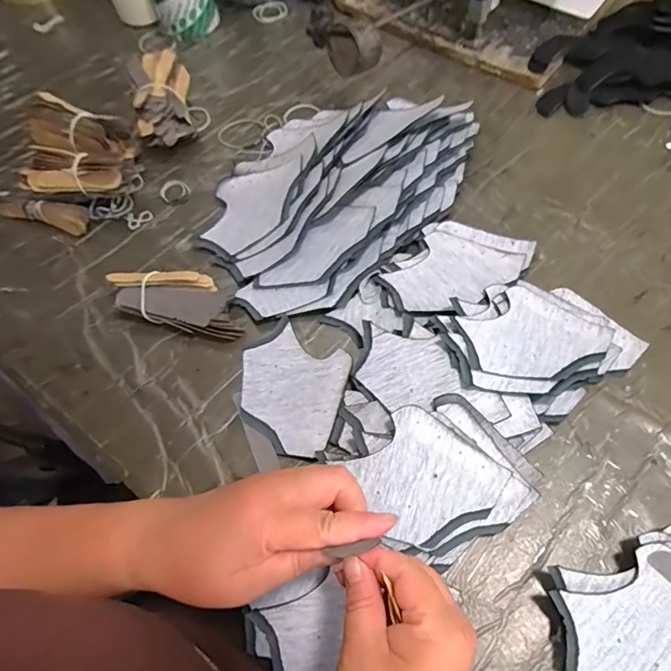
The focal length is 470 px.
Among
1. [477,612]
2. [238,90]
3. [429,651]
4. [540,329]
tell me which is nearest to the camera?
[429,651]

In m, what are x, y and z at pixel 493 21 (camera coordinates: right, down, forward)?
(0.219, -0.417, 0.664)

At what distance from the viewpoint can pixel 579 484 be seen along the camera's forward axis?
0.359m

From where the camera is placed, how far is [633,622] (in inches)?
11.13

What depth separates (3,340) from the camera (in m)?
0.502

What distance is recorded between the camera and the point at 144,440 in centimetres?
43.2

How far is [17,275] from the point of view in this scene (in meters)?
0.550

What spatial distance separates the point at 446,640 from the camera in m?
0.210

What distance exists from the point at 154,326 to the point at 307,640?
324 mm

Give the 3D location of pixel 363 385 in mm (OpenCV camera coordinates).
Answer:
(28, 46, 417)

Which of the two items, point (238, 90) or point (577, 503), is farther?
point (238, 90)

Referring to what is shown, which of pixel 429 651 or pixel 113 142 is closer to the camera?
pixel 429 651

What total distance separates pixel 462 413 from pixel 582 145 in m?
0.390

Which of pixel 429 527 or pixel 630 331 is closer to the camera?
pixel 429 527

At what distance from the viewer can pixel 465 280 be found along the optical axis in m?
0.467

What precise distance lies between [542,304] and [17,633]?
438 millimetres

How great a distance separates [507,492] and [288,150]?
44.4 centimetres

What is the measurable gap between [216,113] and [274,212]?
22.4 cm

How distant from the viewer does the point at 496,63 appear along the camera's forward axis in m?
0.635

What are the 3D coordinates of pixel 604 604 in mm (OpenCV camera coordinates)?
(190, 190, 291)

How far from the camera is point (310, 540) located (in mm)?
258

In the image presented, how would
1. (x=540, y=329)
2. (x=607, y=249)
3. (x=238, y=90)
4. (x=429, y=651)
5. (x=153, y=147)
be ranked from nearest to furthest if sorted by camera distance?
(x=429, y=651) < (x=540, y=329) < (x=607, y=249) < (x=153, y=147) < (x=238, y=90)

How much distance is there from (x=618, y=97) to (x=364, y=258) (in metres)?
0.395
